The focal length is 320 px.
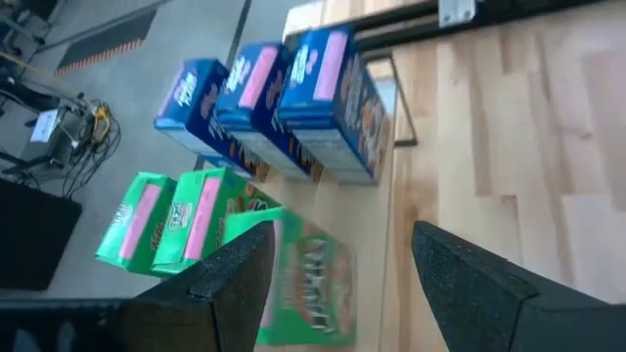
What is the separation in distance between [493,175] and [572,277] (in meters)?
0.135

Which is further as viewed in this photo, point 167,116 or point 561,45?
point 561,45

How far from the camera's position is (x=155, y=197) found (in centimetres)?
23.3

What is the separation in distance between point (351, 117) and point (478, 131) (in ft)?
0.916

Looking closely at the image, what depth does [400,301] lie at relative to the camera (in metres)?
0.383

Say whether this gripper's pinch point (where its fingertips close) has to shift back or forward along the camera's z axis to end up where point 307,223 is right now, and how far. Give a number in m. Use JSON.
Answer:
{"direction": "forward", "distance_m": 0.091}

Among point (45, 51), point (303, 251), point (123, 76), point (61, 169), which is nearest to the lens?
point (303, 251)

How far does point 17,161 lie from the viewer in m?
2.607

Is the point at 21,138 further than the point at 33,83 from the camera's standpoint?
No

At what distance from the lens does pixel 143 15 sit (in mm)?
3236

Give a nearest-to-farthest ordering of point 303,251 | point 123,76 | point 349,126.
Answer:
1. point 303,251
2. point 349,126
3. point 123,76

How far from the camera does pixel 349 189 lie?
30.7cm

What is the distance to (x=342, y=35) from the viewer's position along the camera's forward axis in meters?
0.218

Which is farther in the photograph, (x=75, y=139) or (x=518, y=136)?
(x=75, y=139)

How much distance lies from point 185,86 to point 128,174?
88.71 inches

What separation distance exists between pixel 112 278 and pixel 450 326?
218.7 cm

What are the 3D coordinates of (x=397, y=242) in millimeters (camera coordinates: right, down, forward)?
(107, 84, 413)

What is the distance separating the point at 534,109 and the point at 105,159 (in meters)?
2.743

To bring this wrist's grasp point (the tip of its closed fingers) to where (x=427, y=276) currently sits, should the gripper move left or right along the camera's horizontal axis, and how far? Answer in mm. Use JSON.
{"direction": "right", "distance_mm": 23}

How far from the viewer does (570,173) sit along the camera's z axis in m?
0.362

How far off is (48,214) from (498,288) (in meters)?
2.690

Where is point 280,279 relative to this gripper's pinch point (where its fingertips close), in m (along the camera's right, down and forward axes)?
(-0.029, 0.033, 0.056)

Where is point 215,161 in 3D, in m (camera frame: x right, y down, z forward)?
(-0.101, -0.017, 0.318)

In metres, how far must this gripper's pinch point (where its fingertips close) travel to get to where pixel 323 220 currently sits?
0.197

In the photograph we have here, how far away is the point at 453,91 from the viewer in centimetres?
46.8

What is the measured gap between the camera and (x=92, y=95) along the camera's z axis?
294.1 centimetres

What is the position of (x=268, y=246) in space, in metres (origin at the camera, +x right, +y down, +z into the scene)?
(-0.014, 0.020, 0.094)
